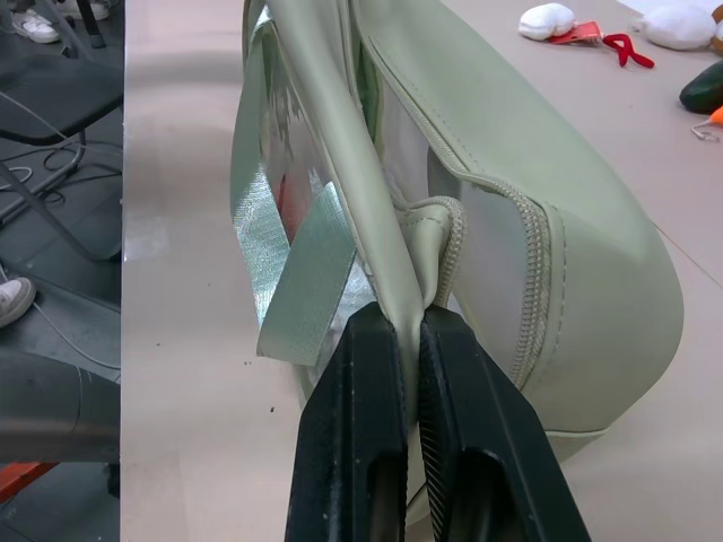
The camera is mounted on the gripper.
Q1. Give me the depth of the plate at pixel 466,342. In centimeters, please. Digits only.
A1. Plate not found

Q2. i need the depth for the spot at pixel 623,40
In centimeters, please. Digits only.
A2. 57.8

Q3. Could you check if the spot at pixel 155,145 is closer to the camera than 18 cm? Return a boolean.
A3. False

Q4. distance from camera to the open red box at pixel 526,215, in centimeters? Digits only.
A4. Not found

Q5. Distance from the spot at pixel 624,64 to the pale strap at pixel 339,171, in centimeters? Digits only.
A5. 63.1

